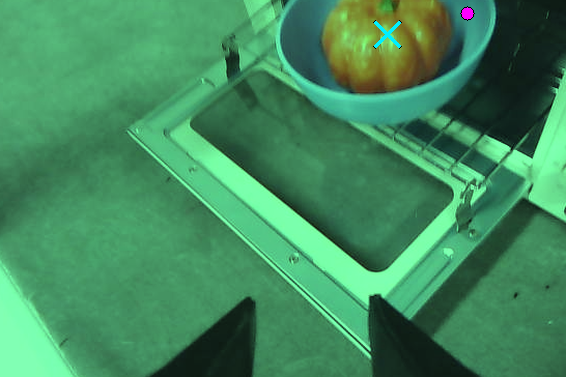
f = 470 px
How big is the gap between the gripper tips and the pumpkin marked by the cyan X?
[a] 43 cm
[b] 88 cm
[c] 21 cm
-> [c] 21 cm
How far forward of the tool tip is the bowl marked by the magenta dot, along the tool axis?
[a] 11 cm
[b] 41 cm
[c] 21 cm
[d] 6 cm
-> [c] 21 cm
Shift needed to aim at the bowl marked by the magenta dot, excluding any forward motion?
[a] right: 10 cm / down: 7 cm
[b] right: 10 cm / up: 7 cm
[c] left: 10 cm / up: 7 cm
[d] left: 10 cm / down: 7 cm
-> [b] right: 10 cm / up: 7 cm
